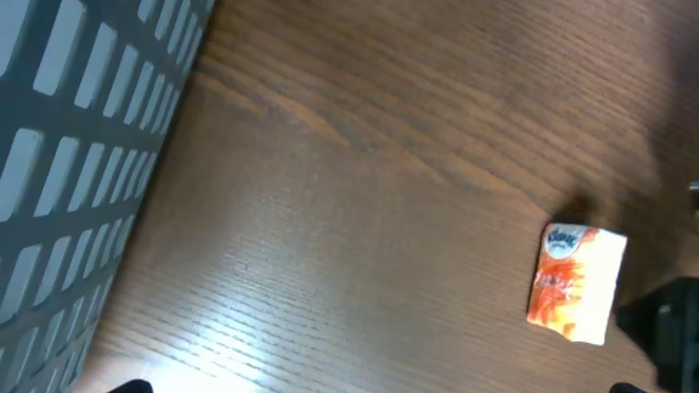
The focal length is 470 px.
> How broad is the packet @ (580, 257)?
Roughly 5.2 centimeters
> At what distance from the camera does the packet @ (580, 257) appear?
Roughly 30.9 centimeters
> Looking at this picture, how long is the packet @ (580, 257)?
Roughly 7.4 centimeters
